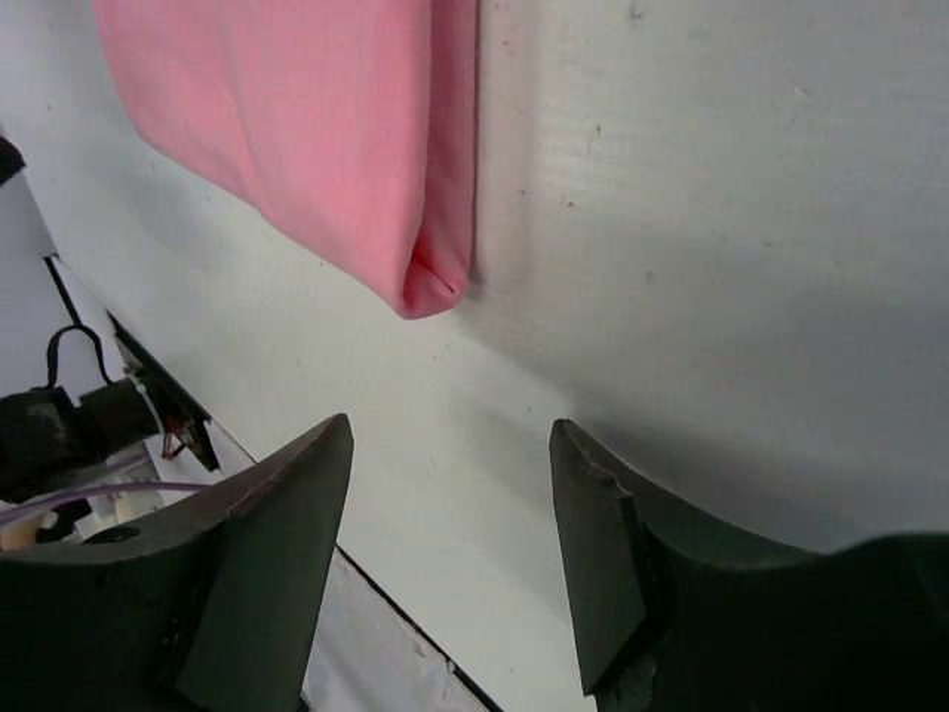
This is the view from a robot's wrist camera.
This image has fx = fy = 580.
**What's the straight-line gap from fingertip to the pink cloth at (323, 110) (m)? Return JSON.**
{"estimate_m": 0.086}

